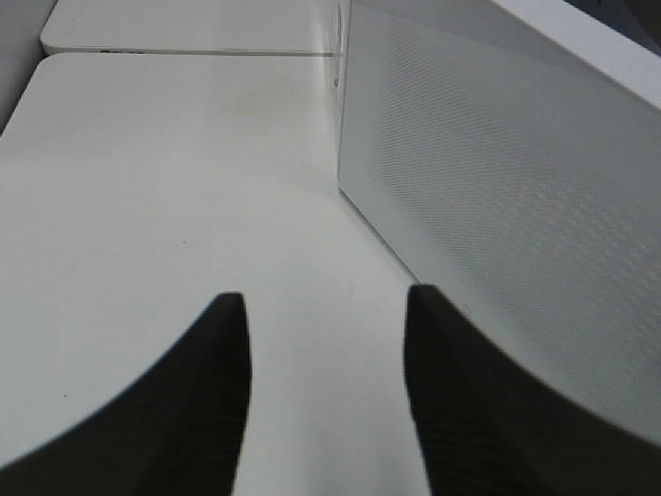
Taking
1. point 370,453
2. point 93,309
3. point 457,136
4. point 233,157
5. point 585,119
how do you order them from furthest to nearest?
point 233,157, point 93,309, point 370,453, point 457,136, point 585,119

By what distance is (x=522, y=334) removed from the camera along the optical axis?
373mm

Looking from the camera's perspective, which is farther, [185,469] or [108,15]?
[108,15]

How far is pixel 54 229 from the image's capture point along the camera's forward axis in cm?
48.6

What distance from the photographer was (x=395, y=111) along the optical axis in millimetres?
381

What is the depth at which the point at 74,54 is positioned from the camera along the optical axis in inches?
25.36

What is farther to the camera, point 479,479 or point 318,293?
point 318,293

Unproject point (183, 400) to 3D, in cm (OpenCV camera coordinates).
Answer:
(-2.0, 2.1, 7.9)

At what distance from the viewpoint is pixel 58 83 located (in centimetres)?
60.9

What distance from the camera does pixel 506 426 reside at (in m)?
0.07

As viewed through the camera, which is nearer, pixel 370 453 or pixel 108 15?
pixel 370 453

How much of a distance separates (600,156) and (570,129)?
1.9 centimetres

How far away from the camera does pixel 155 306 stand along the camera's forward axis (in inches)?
17.40

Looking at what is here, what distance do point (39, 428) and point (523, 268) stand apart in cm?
33.4

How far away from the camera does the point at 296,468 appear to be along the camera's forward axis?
37.3 centimetres

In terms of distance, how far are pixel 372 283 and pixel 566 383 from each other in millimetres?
166

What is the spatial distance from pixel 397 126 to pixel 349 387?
19.1 cm

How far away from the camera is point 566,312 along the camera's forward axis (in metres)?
0.33

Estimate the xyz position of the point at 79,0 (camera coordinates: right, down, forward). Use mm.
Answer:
(-327, -322, 709)

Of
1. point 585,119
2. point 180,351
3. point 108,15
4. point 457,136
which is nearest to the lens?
point 180,351

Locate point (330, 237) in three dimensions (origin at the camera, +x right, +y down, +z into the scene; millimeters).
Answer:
(0, -10, 491)

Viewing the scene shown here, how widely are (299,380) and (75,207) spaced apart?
264mm
